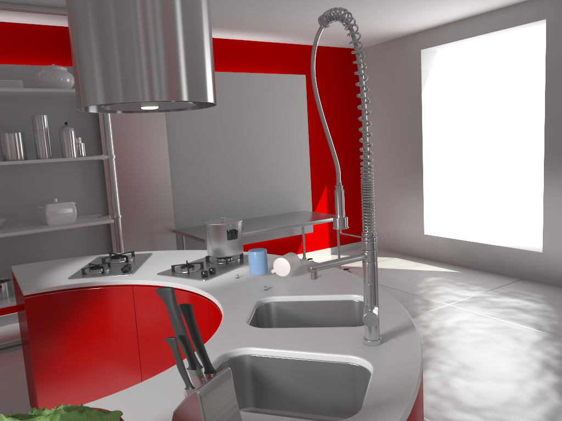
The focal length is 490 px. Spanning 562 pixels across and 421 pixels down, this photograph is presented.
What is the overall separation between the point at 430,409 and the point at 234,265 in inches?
52.0

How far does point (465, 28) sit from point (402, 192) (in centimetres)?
195

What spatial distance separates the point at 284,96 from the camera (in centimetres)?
534

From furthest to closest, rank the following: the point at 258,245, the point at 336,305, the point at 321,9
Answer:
the point at 258,245
the point at 321,9
the point at 336,305

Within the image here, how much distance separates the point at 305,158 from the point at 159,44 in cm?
364

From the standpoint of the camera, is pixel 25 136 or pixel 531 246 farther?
pixel 531 246

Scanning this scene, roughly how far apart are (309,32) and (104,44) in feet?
11.6

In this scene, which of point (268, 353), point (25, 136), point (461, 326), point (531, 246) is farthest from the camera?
point (531, 246)

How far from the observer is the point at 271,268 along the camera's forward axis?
2224mm

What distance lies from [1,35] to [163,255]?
2.85 meters

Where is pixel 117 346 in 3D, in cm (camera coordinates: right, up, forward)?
(-74, -62, 222)

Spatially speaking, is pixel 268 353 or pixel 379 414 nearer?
pixel 379 414

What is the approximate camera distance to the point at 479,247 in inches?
202

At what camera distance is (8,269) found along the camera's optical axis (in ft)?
13.2

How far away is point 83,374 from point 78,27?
1531mm

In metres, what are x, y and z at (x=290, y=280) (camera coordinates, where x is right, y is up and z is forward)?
(0.04, -0.29, 2.02)

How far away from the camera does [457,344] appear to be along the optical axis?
3.37 metres

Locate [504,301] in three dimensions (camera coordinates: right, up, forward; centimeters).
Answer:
(191, -78, 418)

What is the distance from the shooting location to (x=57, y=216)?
3.78 metres

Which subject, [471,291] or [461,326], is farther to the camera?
[471,291]

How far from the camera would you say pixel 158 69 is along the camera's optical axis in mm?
2028

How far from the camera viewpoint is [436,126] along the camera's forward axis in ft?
18.7

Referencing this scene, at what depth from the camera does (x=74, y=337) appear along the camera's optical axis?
86.3 inches
